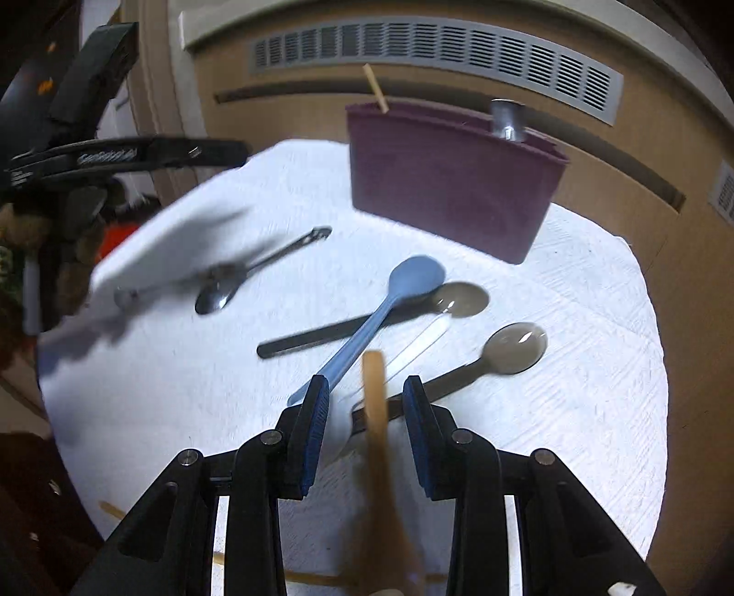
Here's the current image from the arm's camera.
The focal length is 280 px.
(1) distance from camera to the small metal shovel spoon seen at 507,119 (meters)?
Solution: about 0.186 m
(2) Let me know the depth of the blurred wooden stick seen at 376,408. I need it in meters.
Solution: about 0.139 m
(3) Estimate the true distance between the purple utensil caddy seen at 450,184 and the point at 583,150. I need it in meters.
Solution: about 0.241 m
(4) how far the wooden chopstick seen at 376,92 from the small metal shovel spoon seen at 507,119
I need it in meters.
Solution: about 0.134 m
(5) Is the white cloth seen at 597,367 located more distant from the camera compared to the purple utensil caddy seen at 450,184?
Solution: nope
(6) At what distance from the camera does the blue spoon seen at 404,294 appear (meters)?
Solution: about 0.182 m
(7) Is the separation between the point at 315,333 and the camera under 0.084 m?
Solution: nope
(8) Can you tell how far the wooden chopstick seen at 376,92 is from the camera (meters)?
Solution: about 0.227 m
